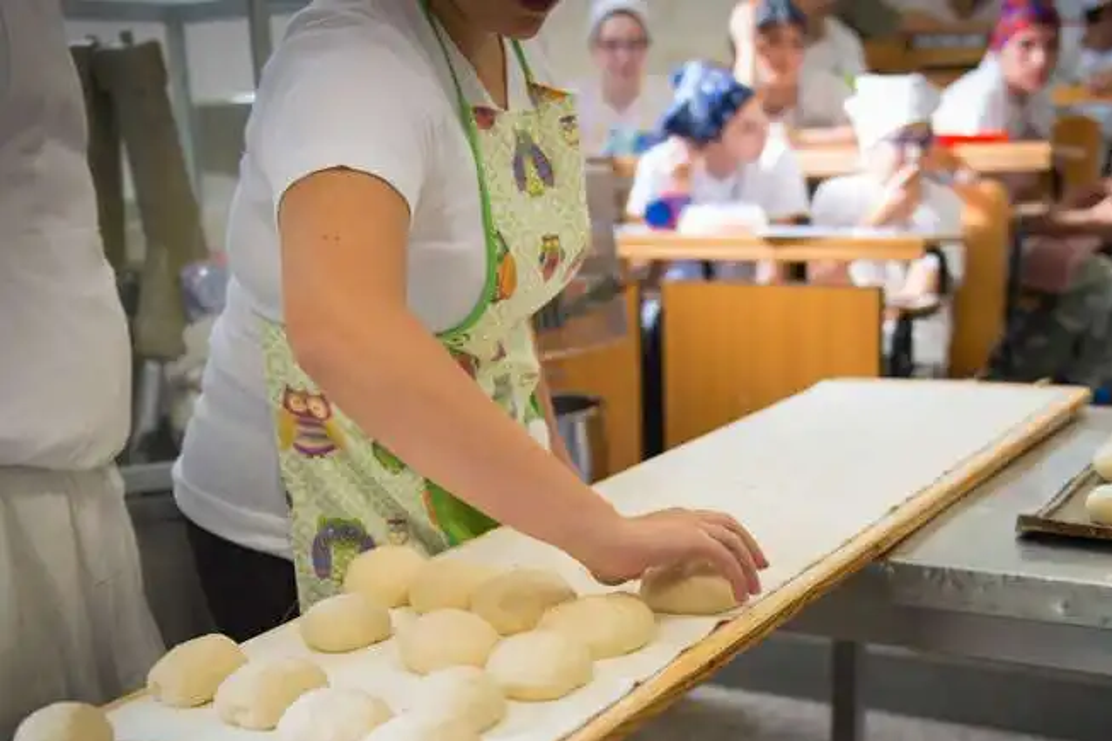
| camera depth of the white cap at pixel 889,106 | 14.6 feet. |
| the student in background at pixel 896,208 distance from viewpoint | 14.6 feet. |
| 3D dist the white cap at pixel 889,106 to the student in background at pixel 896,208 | 0.8 feet. |
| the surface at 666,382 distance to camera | 13.9 feet. |
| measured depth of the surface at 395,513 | 7.2 feet. |
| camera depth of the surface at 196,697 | 6.2 feet. |
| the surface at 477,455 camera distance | 6.2 feet. |
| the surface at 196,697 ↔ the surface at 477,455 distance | 1.2 feet. |
